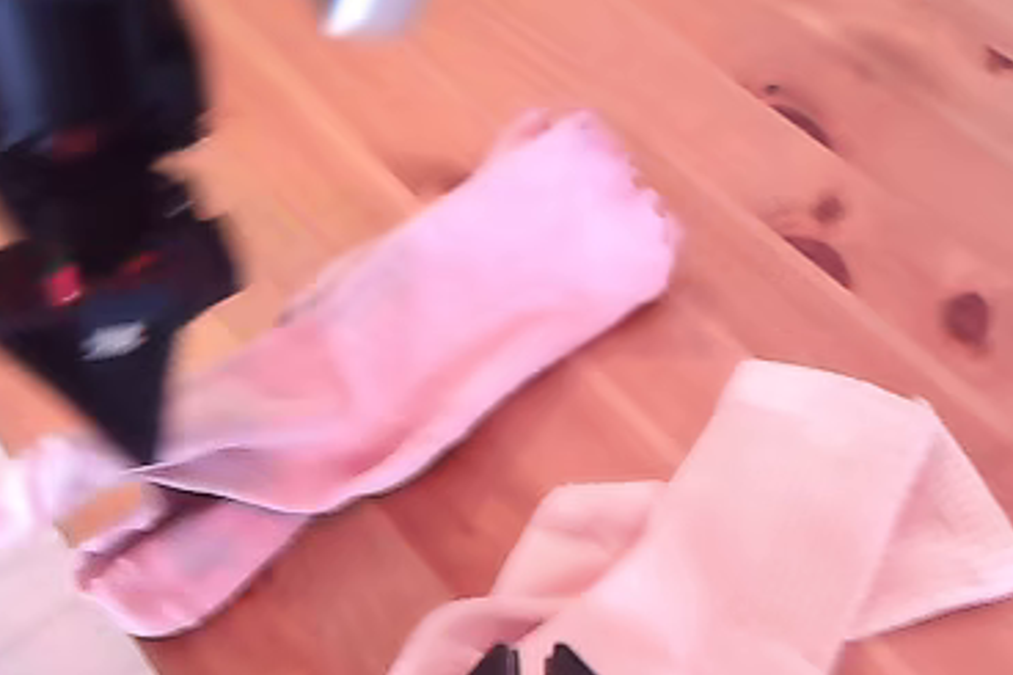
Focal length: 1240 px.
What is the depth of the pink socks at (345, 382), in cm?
44.1
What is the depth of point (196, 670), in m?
0.39
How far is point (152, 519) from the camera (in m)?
0.40
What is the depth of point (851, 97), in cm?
51.0
